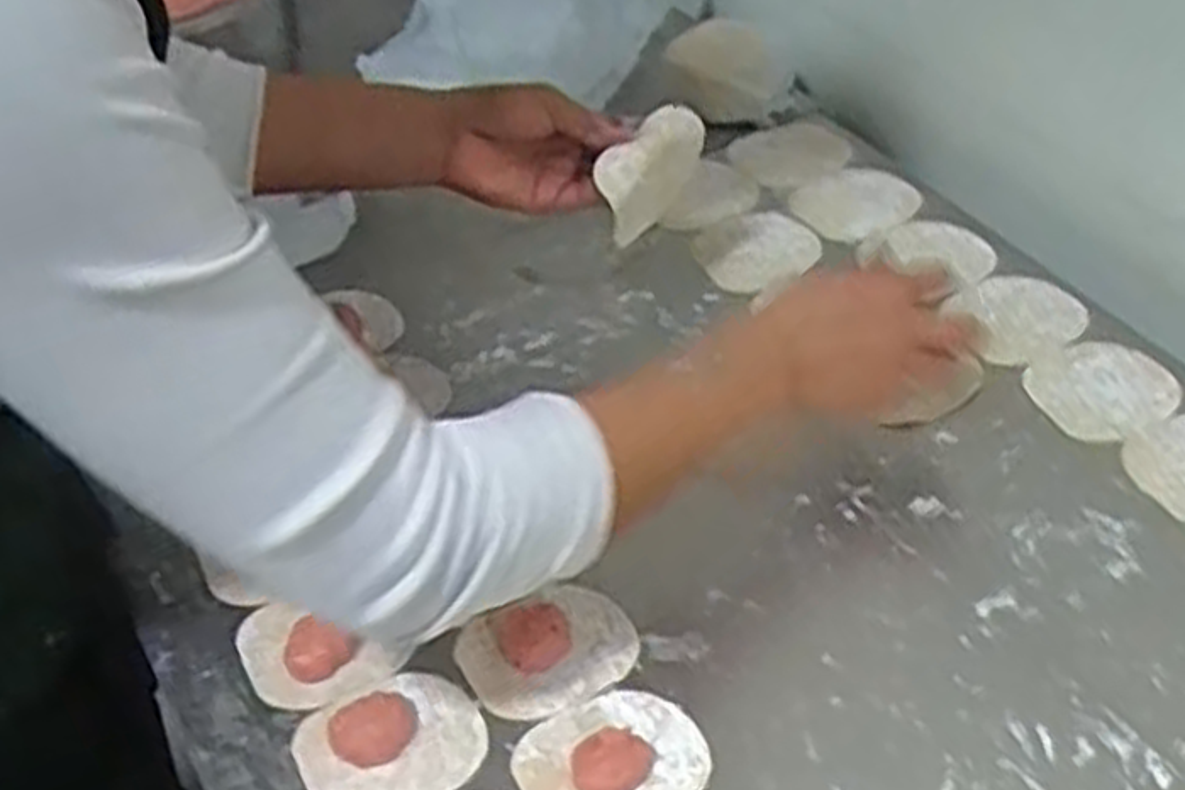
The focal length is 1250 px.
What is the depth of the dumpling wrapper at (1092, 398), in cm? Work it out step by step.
Endpoints: (1024, 389), (1181, 389)
Real size ≈ 9.6 cm
Size in the image = 1181 − 1024 = 157 px
Distance from the camera = focal length × real size ÷ size in the image = 1250 × 9.6 ÷ 157 = 76.4 cm
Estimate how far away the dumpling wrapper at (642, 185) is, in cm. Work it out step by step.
Endpoints: (608, 205), (704, 127)
Real size ≈ 7.3 cm
Size in the image = √((704 − 608)² + (205 − 127)²) = 124 px
Distance from the camera = focal length × real size ÷ size in the image = 1250 × 7.3 ÷ 124 = 73.6 cm
